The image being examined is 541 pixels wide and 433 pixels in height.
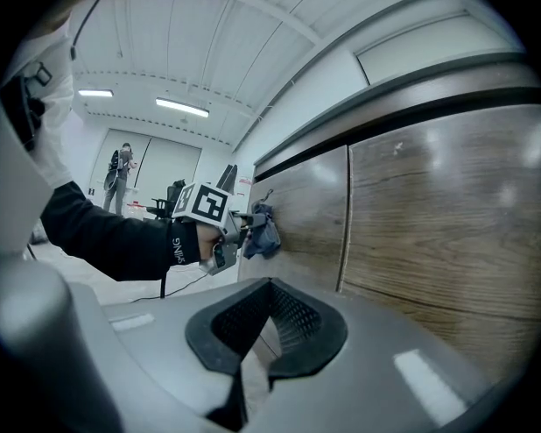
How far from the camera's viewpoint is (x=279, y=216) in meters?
0.311

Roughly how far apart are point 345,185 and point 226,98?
9.900 ft

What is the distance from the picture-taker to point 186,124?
2.689 meters

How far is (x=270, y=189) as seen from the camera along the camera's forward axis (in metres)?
0.365

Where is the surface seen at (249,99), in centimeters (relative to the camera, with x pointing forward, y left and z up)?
(200.6, 43.0, 224.7)

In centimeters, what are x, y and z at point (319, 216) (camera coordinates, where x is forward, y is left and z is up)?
(21.2, -8.1, 0.1)

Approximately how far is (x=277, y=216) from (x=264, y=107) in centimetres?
264.6

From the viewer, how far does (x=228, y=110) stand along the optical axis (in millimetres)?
2296

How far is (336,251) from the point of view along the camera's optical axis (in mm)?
173

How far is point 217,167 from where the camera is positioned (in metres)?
3.480

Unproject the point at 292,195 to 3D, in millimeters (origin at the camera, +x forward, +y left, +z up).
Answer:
(281, -49, 47)

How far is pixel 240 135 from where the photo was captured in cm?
304.7

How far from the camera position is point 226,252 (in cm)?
23.7

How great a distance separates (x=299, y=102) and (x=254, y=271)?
178.6cm

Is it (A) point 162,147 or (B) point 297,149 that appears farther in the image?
(A) point 162,147

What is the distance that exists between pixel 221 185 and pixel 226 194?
2.625 metres

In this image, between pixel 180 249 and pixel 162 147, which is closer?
pixel 180 249

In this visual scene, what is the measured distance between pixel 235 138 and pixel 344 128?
3888mm

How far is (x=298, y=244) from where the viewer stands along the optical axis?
0.794ft

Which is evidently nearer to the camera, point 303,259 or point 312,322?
point 312,322

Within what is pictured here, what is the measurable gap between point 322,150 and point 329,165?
0.170 feet

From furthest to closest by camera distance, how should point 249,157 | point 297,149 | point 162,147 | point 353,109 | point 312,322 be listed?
point 162,147
point 249,157
point 297,149
point 353,109
point 312,322

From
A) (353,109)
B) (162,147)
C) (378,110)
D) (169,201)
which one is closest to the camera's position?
(378,110)
